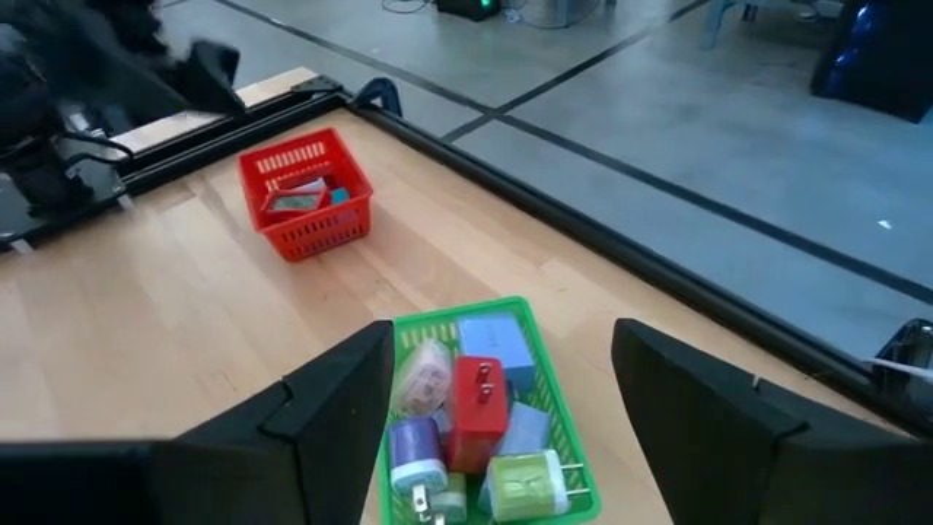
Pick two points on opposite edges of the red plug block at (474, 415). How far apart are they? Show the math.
Real size ≈ 3.0 cm
Edge pixels: (451, 414), (508, 417)
Size in pixels = √((508 - 451)² + (417 - 414)²) = 57 px
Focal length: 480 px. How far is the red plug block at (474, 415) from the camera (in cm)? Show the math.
Depth = focal length × real size / size in pixels = 480 × 3.0 / 57 = 25.3 cm
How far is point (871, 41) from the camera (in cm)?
207.2
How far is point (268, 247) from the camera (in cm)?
49.5
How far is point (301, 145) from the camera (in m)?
0.541
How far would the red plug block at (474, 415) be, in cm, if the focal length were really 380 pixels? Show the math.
Depth = focal length × real size / size in pixels = 380 × 3.0 / 57 = 20.0 cm
